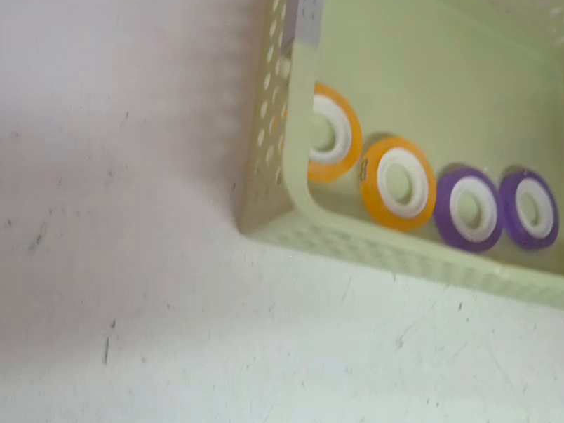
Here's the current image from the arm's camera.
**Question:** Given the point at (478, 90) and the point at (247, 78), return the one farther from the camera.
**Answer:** the point at (478, 90)

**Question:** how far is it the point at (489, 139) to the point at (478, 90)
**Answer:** about 1.4 in

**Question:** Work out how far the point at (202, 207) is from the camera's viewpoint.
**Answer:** about 9.4 in

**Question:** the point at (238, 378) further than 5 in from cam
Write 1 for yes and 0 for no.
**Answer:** 1

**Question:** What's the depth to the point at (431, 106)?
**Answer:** about 12.9 in

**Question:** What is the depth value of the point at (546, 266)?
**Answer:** about 13.5 in

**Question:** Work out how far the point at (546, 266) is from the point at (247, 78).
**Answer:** about 9.7 in

